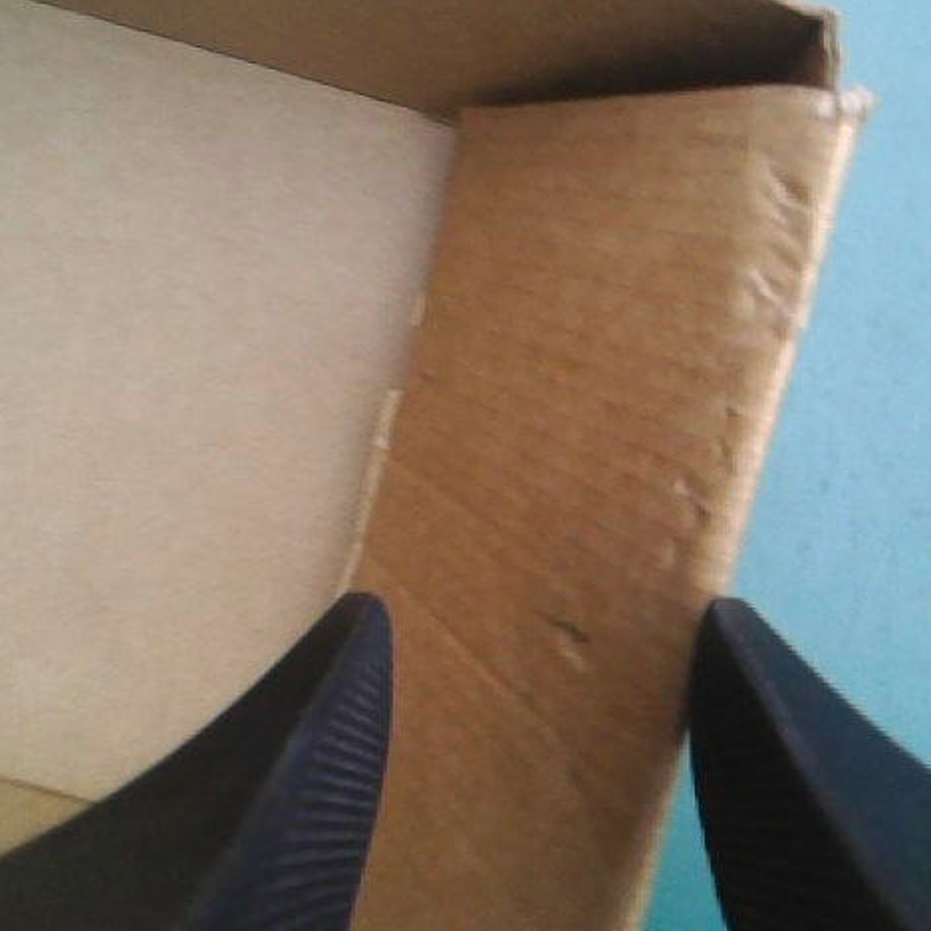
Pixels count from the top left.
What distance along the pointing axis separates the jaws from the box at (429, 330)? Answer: About 0.09 meters.
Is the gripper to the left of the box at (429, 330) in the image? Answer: Nope
